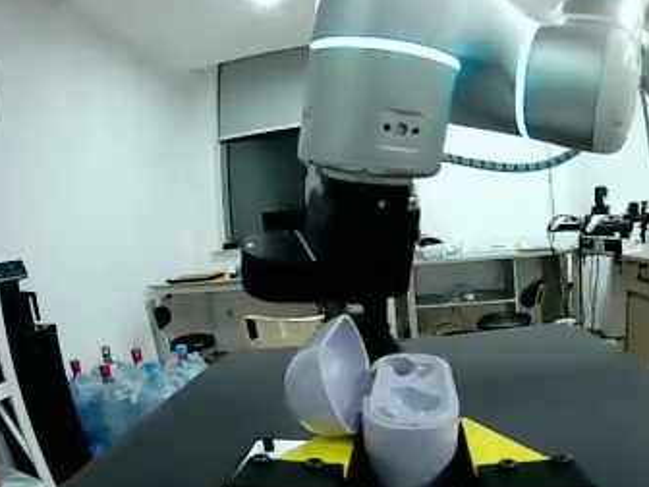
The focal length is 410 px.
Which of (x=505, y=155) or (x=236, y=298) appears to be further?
(x=236, y=298)

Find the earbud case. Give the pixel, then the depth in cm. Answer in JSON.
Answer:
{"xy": [410, 437], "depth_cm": 9.0}

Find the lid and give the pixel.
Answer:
(327, 370)

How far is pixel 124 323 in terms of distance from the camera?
2.350 meters

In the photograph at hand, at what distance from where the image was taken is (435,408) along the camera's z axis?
96mm

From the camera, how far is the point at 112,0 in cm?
195.5

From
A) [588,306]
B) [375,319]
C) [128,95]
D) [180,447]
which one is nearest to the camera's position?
[375,319]

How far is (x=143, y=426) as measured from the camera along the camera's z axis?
44.5 cm

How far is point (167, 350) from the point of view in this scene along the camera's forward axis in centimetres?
255.4

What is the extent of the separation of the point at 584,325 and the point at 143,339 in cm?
285.8

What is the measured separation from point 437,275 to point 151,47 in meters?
2.720

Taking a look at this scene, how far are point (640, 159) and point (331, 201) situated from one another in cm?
318.9

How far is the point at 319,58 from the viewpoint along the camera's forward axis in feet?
0.744

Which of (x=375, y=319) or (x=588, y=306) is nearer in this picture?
(x=375, y=319)

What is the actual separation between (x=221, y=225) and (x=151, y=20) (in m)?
1.748

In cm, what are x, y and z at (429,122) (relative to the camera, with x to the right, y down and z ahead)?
(5.9, -7.1, 22.4)

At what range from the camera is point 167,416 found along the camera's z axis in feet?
1.557

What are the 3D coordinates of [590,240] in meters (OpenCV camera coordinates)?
(1.395, -0.033, 1.829)

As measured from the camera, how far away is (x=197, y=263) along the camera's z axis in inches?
128.27
